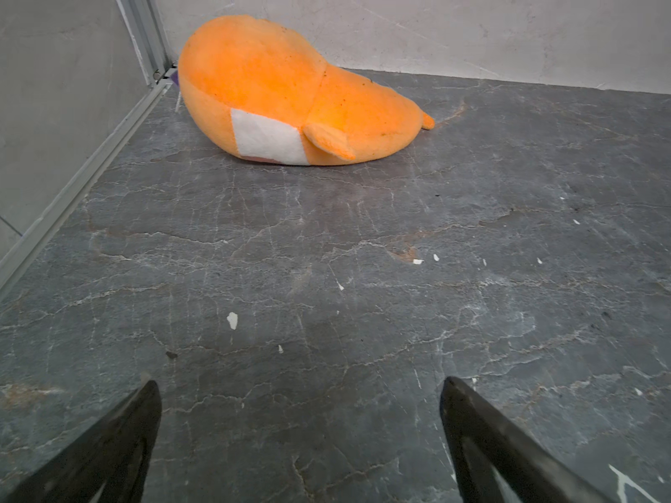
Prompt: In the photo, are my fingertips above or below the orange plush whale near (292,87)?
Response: Below.

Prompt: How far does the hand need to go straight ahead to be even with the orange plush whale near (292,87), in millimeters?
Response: 158 millimeters.

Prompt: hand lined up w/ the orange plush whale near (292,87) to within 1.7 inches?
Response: Nope.

